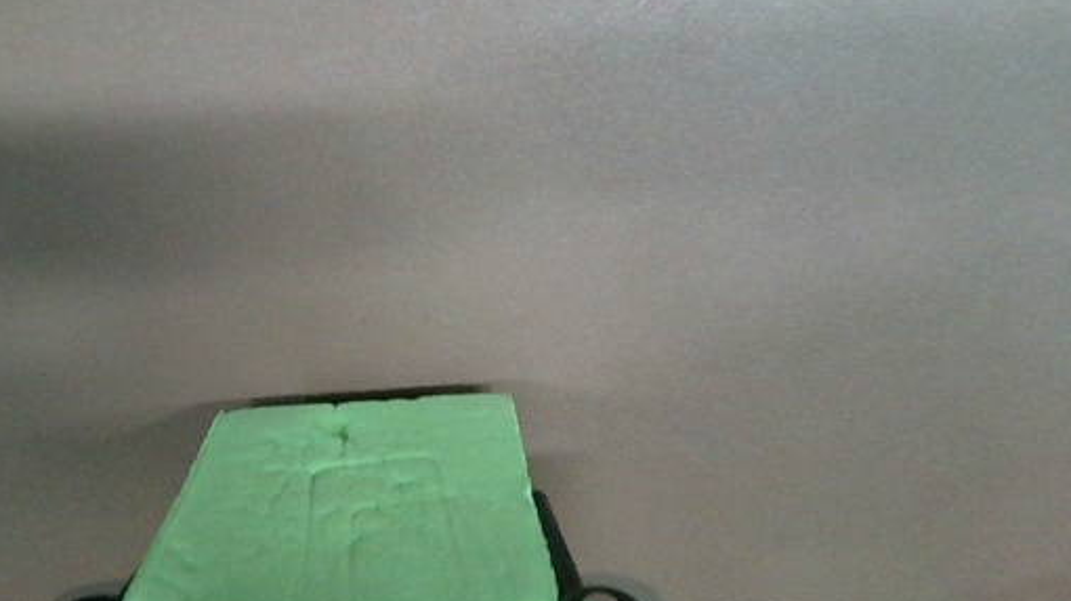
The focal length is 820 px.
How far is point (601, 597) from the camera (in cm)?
11.3
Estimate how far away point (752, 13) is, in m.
0.151
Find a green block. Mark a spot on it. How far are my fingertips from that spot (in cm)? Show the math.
Where the fingertips would meet: at (367, 524), depth ≈ 16.4 cm
Green block: at (347, 566), depth ≈ 11.3 cm
Ahead = object depth - fingertip depth = 11.3 - 16.4 = -5.1 cm
Right of the fingertips ≈ 0.1 cm
Down from the fingertips ≈ -1.3 cm
Distance = √(ahead² + right² + down²) = √((-5.1)² + 0.1² + (-1.3)²) = 5.3 cm
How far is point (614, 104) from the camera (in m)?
0.155
